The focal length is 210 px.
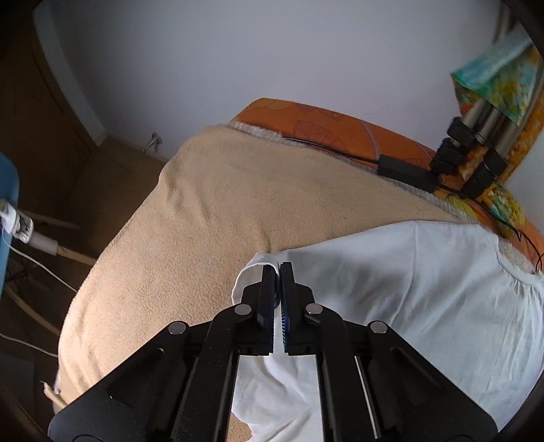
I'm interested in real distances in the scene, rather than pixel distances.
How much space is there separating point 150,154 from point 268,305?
92.3 cm

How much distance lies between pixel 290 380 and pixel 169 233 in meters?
0.15

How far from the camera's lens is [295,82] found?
260 mm

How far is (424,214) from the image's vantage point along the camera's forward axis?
0.16 m

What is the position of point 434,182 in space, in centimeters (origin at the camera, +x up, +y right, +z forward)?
(3.7, 17.5, 17.4)

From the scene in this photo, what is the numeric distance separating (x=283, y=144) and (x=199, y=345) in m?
0.20

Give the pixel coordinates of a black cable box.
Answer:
(405,172)

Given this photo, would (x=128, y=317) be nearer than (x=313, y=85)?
Yes

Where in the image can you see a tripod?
(448, 156)

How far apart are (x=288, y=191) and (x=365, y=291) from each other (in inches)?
4.13

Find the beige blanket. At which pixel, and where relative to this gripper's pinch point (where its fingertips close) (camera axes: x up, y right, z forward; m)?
(221, 211), offset (0.042, -0.044, 0.049)

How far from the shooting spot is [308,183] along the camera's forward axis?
18.5cm

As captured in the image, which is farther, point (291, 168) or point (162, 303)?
point (291, 168)

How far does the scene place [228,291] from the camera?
14.3 cm

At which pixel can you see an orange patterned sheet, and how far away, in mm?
(323, 119), 250 mm

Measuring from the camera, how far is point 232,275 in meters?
0.15

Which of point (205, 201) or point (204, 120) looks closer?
point (205, 201)

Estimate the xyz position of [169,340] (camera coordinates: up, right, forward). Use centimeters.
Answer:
(-4.5, -3.7, 6.1)

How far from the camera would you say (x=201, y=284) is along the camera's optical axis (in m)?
0.15

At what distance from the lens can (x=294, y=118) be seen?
10.03 inches

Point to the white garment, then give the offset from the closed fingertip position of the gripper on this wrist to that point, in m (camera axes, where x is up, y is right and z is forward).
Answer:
(425, 289), offset (-0.021, 0.123, -0.001)

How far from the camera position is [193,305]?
0.14 m
